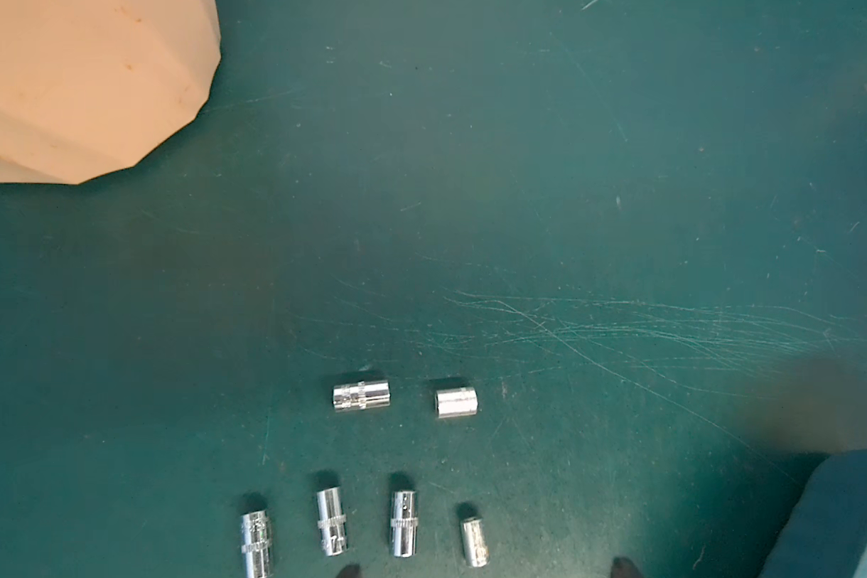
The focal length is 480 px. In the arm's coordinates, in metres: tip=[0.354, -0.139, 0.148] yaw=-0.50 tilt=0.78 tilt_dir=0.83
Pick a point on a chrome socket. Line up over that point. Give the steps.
Chrome socket: at (331, 503)
Spot straight below the gripper: (422, 482)
Offset right in the image ≈ -0.039 m
Offset up in the image ≈ -0.005 m
Image right, in the arm's axes = (cos(yaw), sin(yaw)) = (cos(-0.50), sin(-0.50)) = (0.878, -0.479)
Image up, in the arm's axes = (-sin(yaw), cos(yaw)) = (0.479, 0.878)
Move = offset right × image right + offset up × image up = -0.039 × (0.878, -0.479) + (-0.005) × (0.479, 0.878) = (-0.037, 0.014) m
New position = tip + move = (0.354, -0.139) + (-0.037, 0.014) = (0.317, -0.125) m
Distance to move = √((-0.037)² + 0.014²) = 0.040 m
Already lined up (within 0.02 m)? 0.040 ≥ 0.02, so no
